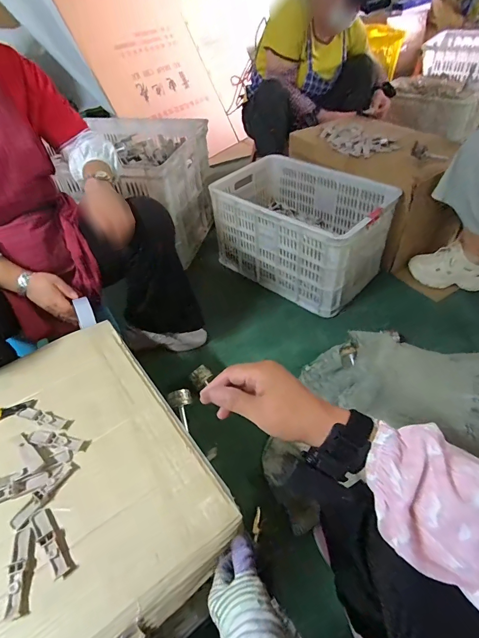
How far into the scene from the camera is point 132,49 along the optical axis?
1.746 m

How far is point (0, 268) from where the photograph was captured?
770 mm

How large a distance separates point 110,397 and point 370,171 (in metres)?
1.097

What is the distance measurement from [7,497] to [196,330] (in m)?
0.640

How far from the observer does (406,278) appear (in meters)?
1.232

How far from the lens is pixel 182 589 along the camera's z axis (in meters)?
0.442

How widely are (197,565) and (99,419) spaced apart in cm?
28.0

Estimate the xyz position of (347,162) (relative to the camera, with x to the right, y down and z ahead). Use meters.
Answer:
(0.385, -0.561, 1.267)

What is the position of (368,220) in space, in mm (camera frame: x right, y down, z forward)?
(357, -273, 978)

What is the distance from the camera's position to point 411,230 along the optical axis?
1.163 metres

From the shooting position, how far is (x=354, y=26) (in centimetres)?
143.7

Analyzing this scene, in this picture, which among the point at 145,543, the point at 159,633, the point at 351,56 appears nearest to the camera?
the point at 145,543

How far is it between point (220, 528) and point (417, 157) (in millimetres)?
1140

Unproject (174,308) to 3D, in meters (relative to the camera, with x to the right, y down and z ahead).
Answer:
(-0.191, -0.030, 1.040)

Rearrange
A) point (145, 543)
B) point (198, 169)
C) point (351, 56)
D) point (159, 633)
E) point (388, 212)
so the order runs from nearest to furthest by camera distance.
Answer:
point (145, 543) → point (159, 633) → point (388, 212) → point (198, 169) → point (351, 56)

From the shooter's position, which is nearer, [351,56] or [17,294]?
[17,294]

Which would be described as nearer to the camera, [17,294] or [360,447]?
[360,447]

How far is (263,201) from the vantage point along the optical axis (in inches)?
56.93

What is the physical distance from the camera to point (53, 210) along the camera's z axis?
85.6cm

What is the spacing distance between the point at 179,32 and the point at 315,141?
45.88 inches

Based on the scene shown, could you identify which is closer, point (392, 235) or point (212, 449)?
point (212, 449)

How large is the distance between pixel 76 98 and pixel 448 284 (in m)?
2.003

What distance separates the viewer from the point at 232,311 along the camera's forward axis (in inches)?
44.02
